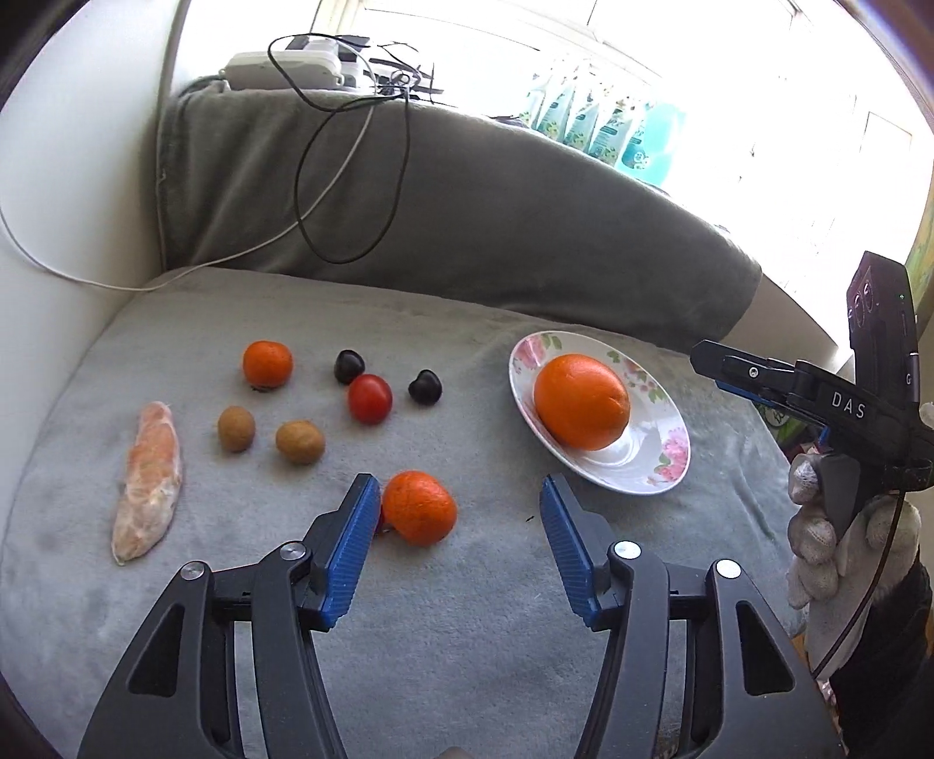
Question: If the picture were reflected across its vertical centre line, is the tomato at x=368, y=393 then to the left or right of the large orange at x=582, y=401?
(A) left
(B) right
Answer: (B)

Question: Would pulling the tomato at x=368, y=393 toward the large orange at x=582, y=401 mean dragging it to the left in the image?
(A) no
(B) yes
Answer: (A)

